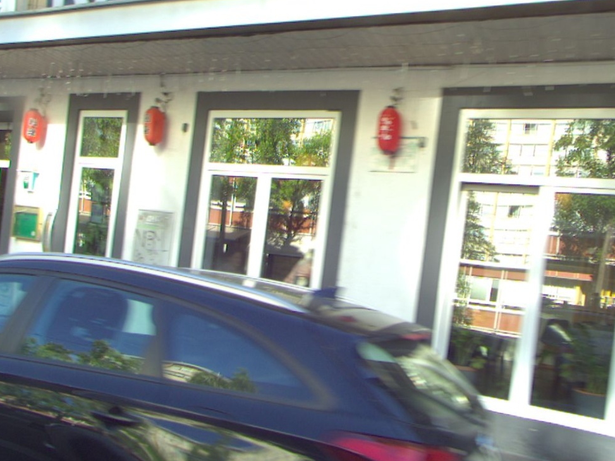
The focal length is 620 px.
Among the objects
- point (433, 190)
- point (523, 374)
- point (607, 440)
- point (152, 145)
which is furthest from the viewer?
point (152, 145)

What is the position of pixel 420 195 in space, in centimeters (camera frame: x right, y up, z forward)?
(115, 34, 644)

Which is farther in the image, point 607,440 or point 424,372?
point 607,440

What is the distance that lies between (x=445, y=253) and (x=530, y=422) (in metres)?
1.73

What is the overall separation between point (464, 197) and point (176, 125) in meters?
3.72

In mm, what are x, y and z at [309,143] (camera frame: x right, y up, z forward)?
(31, 1514, 11547)

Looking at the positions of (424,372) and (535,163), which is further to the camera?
(535,163)

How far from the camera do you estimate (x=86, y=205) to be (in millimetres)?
8835

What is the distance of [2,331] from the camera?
2.74 meters

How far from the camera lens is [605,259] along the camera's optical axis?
10.1 meters

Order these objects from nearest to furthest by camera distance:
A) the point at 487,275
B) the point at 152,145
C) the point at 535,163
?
the point at 152,145 → the point at 535,163 → the point at 487,275

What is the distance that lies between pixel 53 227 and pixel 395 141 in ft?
16.4

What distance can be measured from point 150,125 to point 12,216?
8.91 feet

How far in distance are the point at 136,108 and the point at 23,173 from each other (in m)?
2.10

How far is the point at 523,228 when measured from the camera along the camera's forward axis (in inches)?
429

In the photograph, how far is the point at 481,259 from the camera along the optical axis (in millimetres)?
11468

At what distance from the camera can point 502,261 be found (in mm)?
10990

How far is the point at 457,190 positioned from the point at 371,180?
0.92 m

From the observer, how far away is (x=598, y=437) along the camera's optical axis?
5444 millimetres

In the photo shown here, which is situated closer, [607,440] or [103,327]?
[103,327]

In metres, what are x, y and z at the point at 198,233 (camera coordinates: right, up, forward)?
(-1.33, -0.04, 7.60)

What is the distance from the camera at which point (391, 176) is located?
6.61 meters

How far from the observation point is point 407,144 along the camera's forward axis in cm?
654
